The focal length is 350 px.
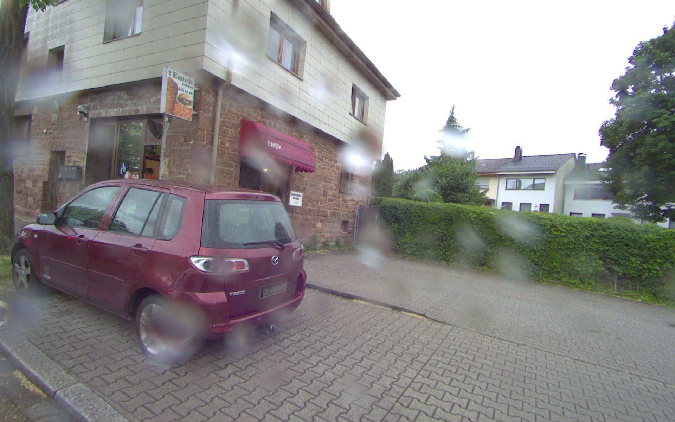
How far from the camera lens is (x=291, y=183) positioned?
412 inches

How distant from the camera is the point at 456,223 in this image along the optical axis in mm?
12072

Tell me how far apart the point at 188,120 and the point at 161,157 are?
2947mm

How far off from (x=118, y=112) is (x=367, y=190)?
9.49 meters

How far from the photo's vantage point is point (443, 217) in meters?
12.3

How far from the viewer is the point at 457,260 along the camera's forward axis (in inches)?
476

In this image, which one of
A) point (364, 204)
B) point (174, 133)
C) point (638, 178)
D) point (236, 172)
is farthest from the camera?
point (638, 178)

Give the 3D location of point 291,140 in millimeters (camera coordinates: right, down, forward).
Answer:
(-1299, -2095, 9436)

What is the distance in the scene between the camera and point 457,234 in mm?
12047

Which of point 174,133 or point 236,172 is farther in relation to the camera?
point 236,172

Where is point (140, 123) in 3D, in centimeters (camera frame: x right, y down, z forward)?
(-528, -247, 922)

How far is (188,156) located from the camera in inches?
296

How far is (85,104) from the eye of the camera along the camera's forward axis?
31.9 ft

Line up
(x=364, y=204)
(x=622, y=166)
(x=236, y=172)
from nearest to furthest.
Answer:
(x=236, y=172) → (x=364, y=204) → (x=622, y=166)

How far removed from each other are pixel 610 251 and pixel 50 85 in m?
17.0

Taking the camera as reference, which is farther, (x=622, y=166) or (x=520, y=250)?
(x=622, y=166)

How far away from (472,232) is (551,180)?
30867 millimetres

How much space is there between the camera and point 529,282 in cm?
1046

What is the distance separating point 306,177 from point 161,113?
442 cm

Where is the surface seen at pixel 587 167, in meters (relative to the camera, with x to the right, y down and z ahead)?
(29.14, -5.95, 40.73)

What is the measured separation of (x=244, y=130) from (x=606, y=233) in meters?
10.6

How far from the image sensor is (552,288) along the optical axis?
9.66 m

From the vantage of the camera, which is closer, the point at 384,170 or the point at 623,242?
the point at 623,242
